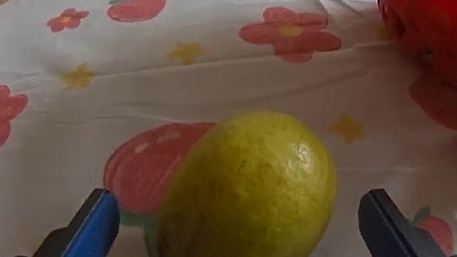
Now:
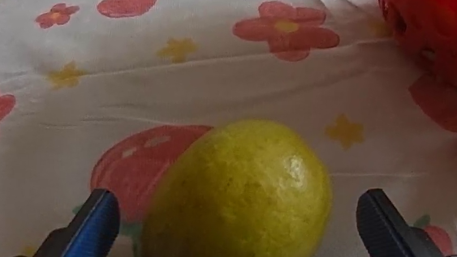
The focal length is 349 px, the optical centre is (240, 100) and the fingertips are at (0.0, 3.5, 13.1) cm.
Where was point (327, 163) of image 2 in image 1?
[331, 153]
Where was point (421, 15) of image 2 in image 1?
[419, 18]
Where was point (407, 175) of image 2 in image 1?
[408, 169]
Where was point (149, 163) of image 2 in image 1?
[160, 158]
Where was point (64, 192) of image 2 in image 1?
[77, 187]
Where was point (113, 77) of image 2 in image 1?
[124, 78]
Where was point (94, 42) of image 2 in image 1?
[105, 45]
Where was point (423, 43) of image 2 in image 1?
[422, 45]
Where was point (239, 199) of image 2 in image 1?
[252, 178]
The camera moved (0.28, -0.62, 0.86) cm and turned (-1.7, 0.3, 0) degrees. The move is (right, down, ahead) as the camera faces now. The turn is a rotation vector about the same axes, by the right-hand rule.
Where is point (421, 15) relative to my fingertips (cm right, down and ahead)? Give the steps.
In image 1: (419, 18)
Lens distortion: too large to triangulate
Depth by eye ≈ 16.1 cm
Right of the camera ≈ 9.5 cm
Down from the camera ≈ -4.4 cm
Offset = (right, down, depth) - fingertips = (9.5, -4.4, 16.1) - (0.0, 3.5, 13.1) = (9.5, -7.9, 3.0) cm
Is that point where the fingertips would close? no
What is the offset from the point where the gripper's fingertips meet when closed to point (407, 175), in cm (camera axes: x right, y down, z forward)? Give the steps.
In image 1: (408, 169)
Lens distortion: large, but it has little effect on this depth
Without the rotation = (408, 169) rotated by (1.7, -0.3, 0) degrees = (405, 158)
Shift in y = 158 - 175 = -17 px
Pixels from centre = 158 - 100 = 58 px
Depth = (focal length · move down - pixels from centre · move ahead) / shift = (349 · (-0.62) - 58 · 0.86) / (-17) = (-216.38 - 49.88) / (-17) = -266.26 / (-17) = 15.7 cm
Right of the camera ≈ 8.4 cm
Down from the camera ≈ 3.7 cm
Offset = (right, down, depth) - fingertips = (8.4, 3.7, 15.7) - (0.0, 3.5, 13.1) = (8.4, 0.2, 2.6) cm
Is that point where the fingertips would close? no
